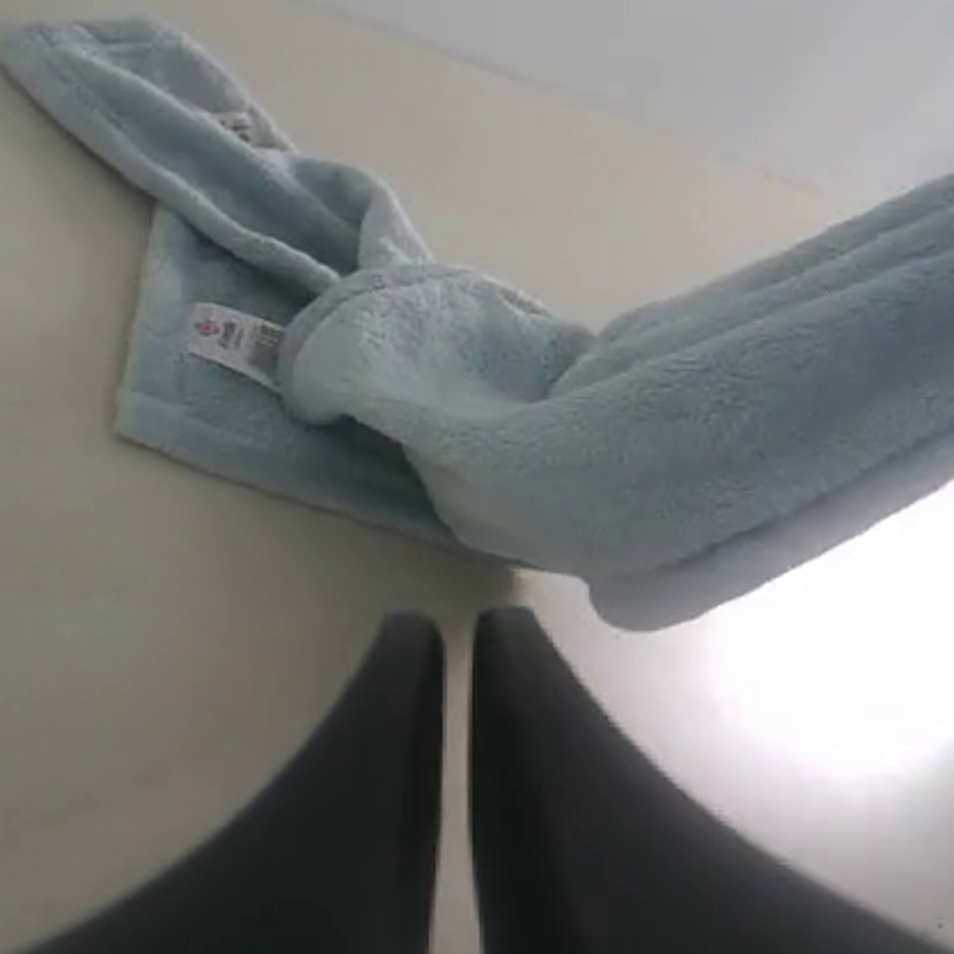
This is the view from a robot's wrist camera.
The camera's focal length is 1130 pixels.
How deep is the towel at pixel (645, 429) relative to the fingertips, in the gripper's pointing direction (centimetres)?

26.5 cm.

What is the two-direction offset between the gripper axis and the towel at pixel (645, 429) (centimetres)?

You'd move 6.3 cm right and 6.0 cm down.

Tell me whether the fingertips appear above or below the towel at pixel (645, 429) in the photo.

The fingertips appear below the towel at pixel (645, 429) in the photo.

